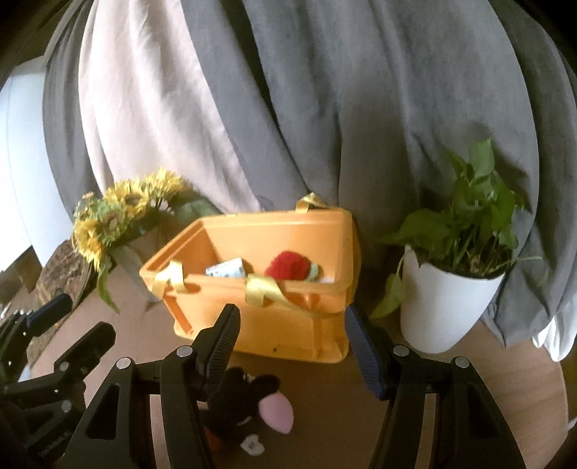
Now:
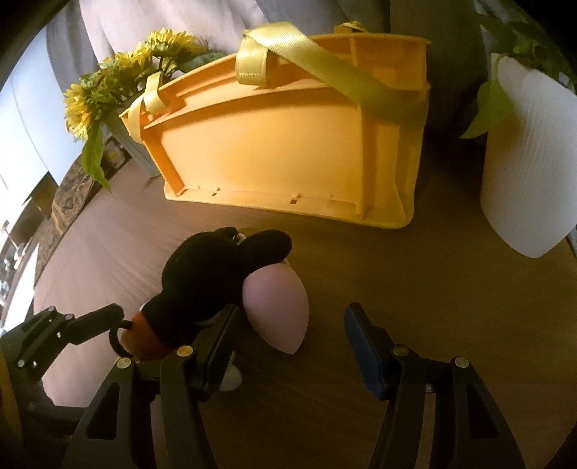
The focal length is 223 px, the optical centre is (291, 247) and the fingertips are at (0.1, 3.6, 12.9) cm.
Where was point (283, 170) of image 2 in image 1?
[267, 334]
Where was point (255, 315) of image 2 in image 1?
[266, 421]
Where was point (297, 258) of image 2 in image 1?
[283, 387]
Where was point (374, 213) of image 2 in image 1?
[323, 354]
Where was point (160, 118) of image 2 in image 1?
[180, 293]
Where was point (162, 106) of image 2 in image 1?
[186, 290]
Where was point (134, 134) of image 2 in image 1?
[156, 293]
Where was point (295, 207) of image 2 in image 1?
[276, 353]
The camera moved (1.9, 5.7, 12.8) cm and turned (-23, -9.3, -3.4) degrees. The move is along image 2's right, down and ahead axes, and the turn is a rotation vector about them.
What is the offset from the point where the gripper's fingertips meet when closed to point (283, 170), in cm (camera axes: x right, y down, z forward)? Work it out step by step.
In image 1: (267, 334)
Lens distortion: too large to triangulate
Estimated depth ≈ 17.2 cm
Right of the camera ≈ -0.7 cm
Down from the camera ≈ -6.2 cm
Offset = (right, down, depth) - fingertips = (-0.7, -6.2, 17.2) - (0.1, 3.6, 12.9) = (-0.8, -9.8, 4.3) cm
Between the fingers? no
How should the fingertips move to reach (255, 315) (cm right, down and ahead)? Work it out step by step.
In image 1: (266, 421)
Lens distortion: too large to triangulate
Estimated depth ≈ 11.9 cm
Right of the camera ≈ -2.0 cm
Down from the camera ≈ 3.8 cm
Offset = (right, down, depth) - fingertips = (-2.0, 3.8, 11.9) - (0.1, 3.6, 12.9) = (-2.1, 0.2, -1.0) cm
Between the fingers? maybe
